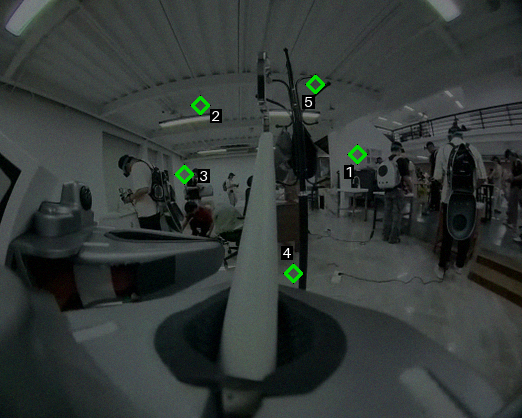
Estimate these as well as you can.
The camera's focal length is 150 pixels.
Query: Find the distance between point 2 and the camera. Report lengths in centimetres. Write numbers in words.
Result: Two hundred seventy-nine centimetres.
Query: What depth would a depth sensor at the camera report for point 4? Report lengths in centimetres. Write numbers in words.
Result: One hundred seventy-five centimetres.
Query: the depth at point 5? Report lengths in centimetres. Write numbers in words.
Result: Two hundred seventeen centimetres.
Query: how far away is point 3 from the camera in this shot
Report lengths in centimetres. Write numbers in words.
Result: Four hundred ninety-two centimetres.
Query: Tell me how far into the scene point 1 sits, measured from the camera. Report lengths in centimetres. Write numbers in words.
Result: Four hundred thirty-nine centimetres.
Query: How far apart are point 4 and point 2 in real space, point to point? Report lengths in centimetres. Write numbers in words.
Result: Three hundred seventy-two centimetres.
